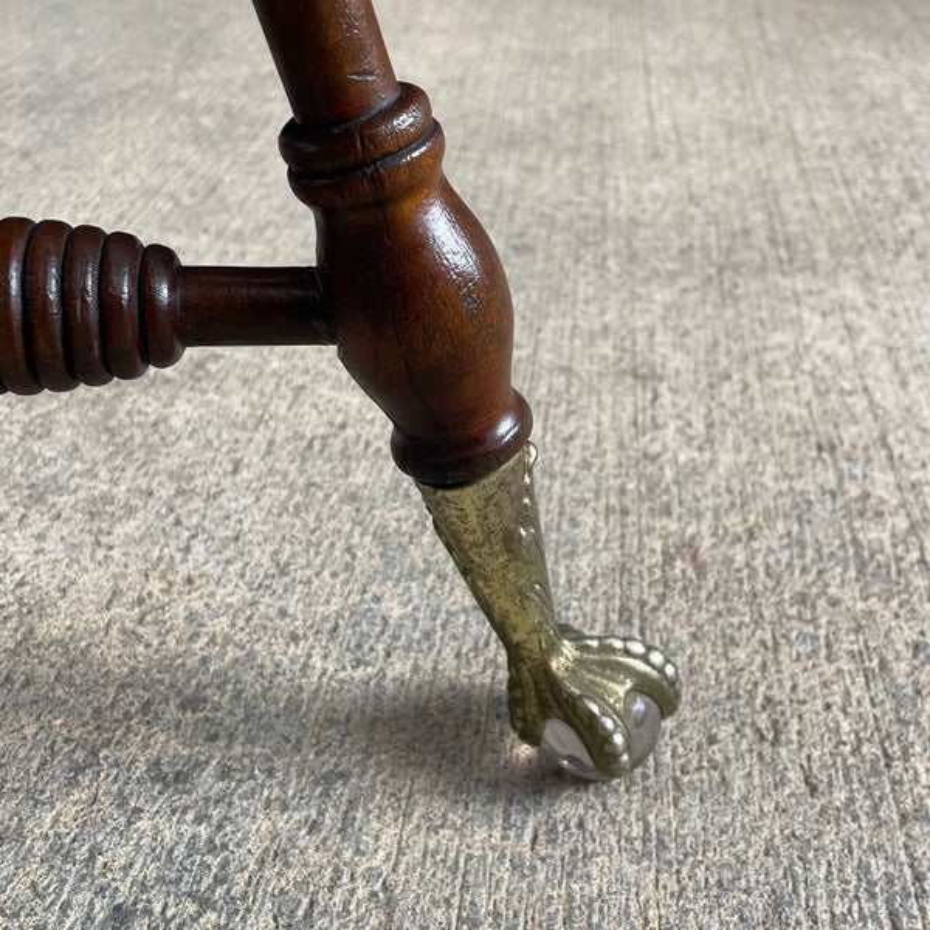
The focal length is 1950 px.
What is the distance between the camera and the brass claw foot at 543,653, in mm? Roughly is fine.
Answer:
641 mm.
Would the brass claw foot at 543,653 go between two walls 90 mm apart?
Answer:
Yes.
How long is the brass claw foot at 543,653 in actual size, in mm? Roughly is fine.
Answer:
108 mm.
